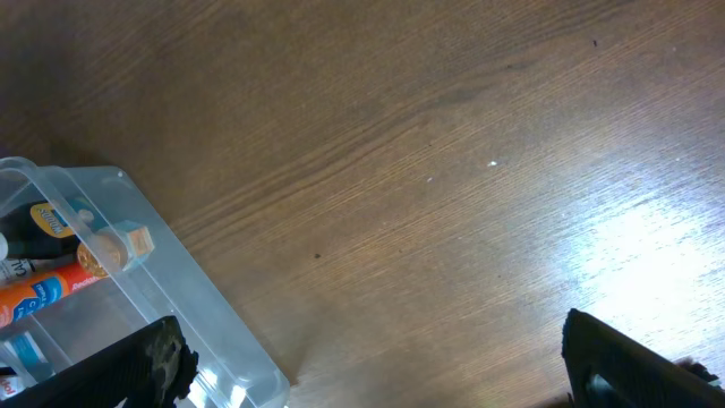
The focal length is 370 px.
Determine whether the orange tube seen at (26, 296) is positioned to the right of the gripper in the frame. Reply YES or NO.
NO
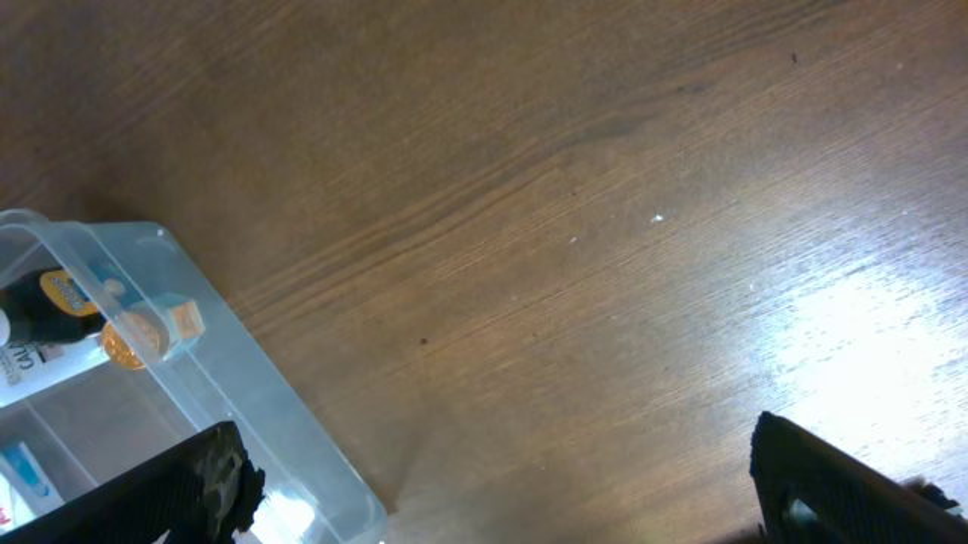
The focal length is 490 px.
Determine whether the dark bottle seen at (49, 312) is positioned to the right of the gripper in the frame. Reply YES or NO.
NO
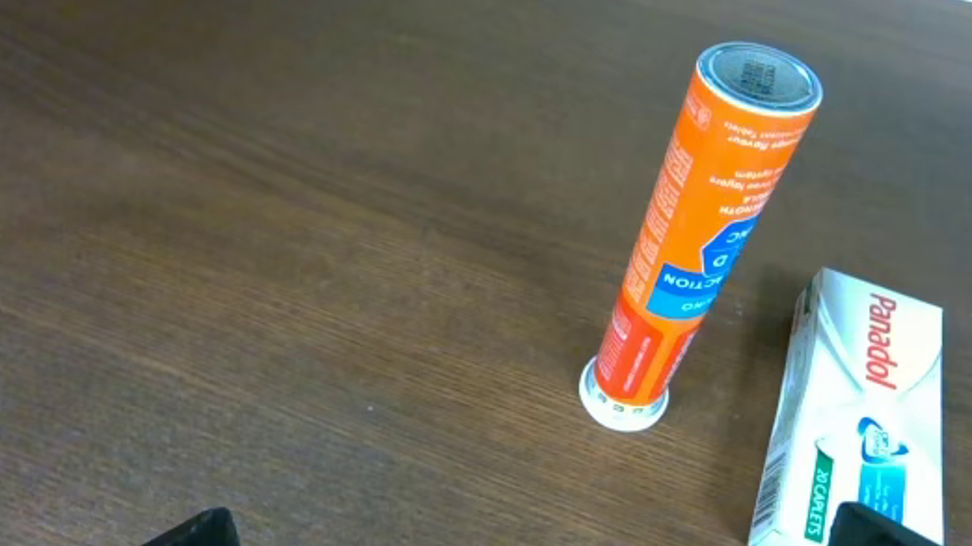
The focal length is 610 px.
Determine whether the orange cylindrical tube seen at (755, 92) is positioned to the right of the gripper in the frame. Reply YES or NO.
YES
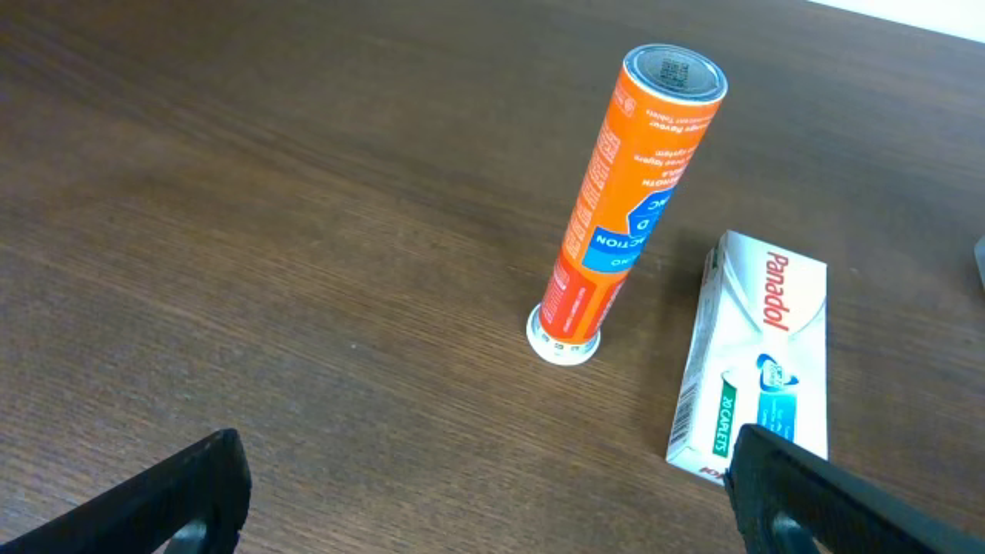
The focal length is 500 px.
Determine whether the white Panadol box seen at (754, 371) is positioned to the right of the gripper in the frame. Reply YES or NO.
YES
